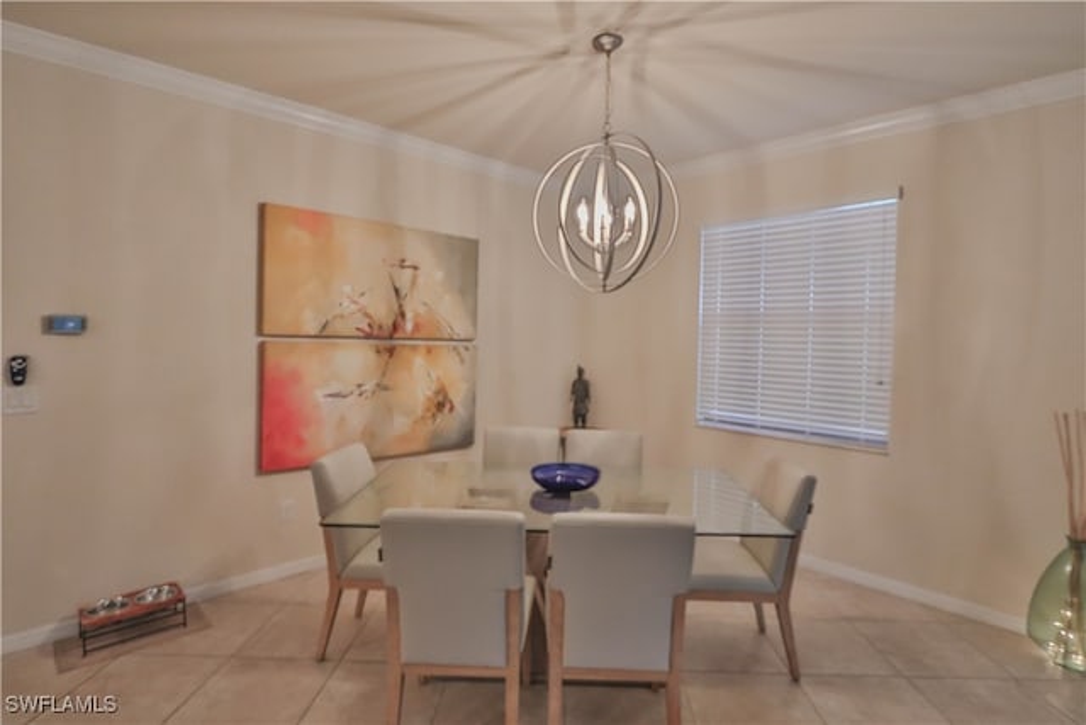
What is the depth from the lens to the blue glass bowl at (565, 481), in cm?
254.9
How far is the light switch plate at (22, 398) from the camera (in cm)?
247.7
